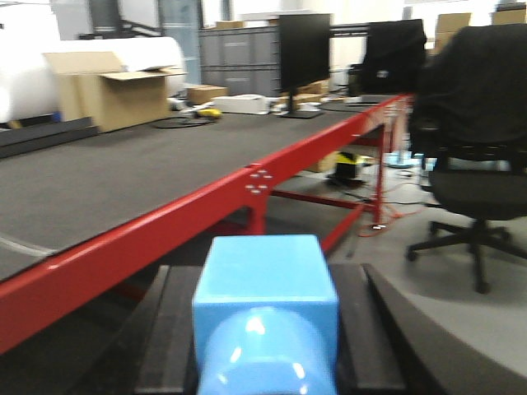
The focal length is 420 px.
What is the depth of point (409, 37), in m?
2.313
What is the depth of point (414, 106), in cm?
208.3
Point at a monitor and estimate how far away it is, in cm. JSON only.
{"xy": [305, 49], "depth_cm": 190.0}
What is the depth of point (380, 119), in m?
2.152
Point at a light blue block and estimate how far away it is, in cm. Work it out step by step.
Position in the image: (268, 281)
Opposite edges: (192, 314), (338, 314)
Apparent size = 338 - 192 = 146 px
True size ~ 3.1 cm
Depth = focal length * true size / apparent size = 420 * 3.1 / 146 = 8.9 cm
